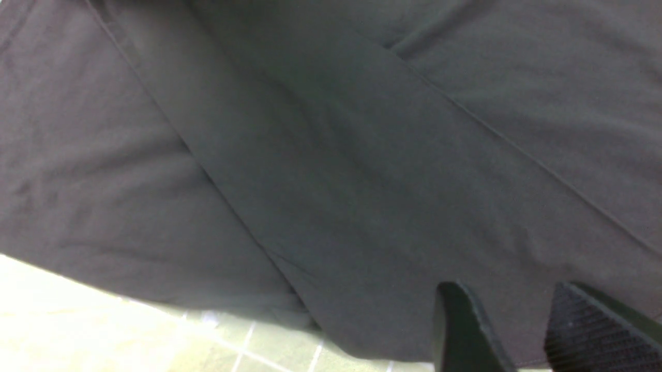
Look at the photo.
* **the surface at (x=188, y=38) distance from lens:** 38.0 cm
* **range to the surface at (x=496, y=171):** 35.0 cm
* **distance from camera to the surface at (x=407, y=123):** 36.0 cm
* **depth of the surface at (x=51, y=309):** 33.8 cm
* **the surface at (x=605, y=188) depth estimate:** 34.3 cm
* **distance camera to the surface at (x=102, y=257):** 34.4 cm
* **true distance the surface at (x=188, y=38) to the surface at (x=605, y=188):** 34.0 cm
